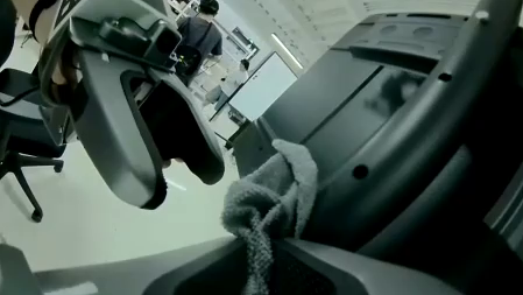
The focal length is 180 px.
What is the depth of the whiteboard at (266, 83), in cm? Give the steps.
Real span ≈ 86.8 cm
Edge pixels: (240, 111), (286, 64)
Apparent span = √((286 − 240)² + (111 − 64)²) = 66 px
Depth = focal length × real span ÷ apparent span = 180 × 86.8 ÷ 66 = 236.7 cm
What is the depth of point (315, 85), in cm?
45.8
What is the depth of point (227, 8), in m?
3.84
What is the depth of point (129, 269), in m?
0.05
